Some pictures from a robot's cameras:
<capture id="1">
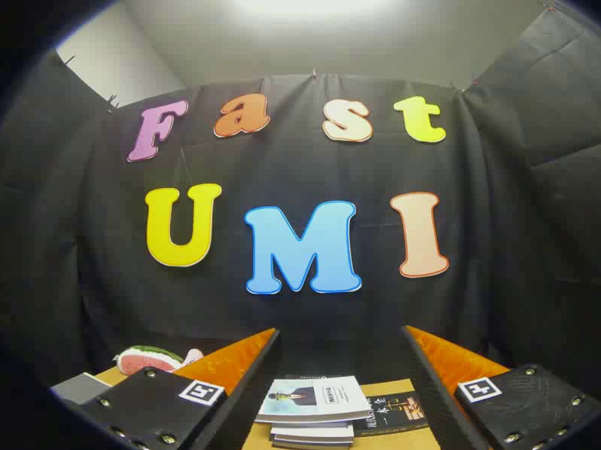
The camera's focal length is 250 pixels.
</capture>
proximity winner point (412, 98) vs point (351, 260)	point (351, 260)
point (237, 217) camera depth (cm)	79.2
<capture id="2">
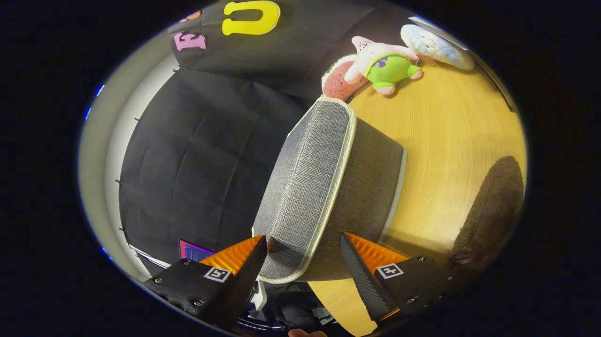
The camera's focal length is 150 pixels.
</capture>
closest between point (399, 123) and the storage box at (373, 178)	storage box at (373, 178)
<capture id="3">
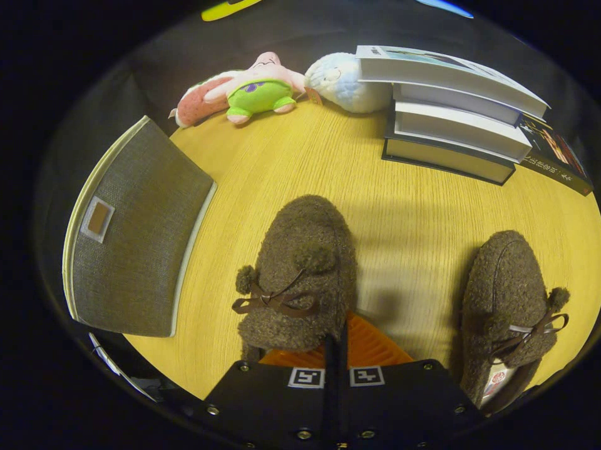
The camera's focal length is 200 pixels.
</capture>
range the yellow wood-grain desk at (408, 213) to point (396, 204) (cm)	1.8
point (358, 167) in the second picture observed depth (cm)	17.2
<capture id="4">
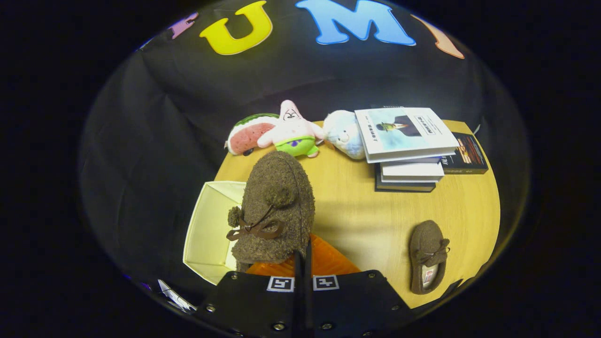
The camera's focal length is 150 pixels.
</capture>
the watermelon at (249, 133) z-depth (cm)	54.5
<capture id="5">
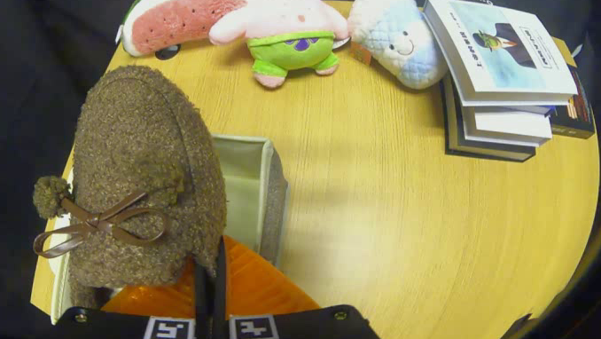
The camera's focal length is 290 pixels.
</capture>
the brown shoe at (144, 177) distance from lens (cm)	10.8
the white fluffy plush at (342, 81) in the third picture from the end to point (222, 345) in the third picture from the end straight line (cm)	43.8
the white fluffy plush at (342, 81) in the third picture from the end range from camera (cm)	23.3
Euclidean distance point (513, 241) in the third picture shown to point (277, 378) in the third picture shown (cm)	18.7
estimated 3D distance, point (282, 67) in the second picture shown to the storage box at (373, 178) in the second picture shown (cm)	78.8
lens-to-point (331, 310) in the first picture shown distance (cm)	70.6
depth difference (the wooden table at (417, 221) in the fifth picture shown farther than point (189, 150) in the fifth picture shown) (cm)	26.2
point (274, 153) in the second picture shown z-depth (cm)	94.2
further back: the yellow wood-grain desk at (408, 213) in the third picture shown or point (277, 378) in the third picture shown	yellow wood-grain desk at (408, 213) in the third picture shown
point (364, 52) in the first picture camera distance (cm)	95.2
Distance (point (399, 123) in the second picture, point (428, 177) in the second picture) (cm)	14.7
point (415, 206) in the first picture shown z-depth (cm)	75.2
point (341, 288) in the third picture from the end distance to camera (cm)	11.5
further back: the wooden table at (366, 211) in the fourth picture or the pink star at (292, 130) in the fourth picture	pink star
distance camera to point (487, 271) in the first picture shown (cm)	67.1
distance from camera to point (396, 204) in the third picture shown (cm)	20.2
